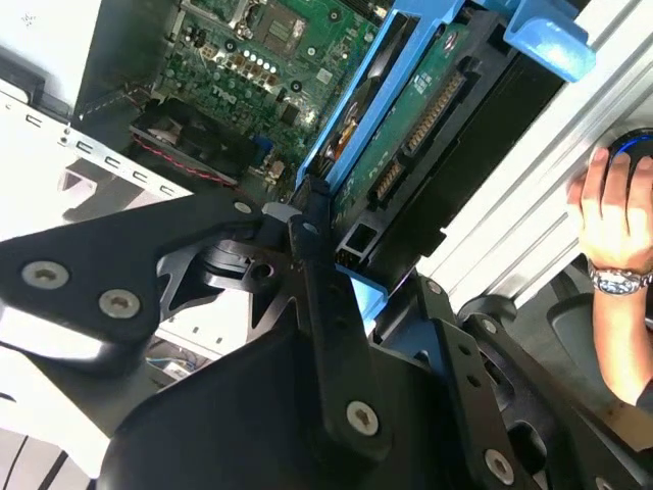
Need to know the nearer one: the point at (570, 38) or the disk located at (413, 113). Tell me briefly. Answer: The point at (570, 38) is nearer the lens.
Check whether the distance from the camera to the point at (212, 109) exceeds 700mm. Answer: no
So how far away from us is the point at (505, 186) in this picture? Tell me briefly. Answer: Somewhere near 478mm.
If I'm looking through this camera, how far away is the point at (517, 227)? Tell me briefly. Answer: Approximately 506mm.
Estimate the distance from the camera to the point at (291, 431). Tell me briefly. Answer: Looks like 64mm.
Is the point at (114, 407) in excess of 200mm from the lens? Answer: no
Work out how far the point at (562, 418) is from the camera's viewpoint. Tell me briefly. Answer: Close to 90mm.
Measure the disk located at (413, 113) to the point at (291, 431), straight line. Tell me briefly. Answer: Around 86mm.
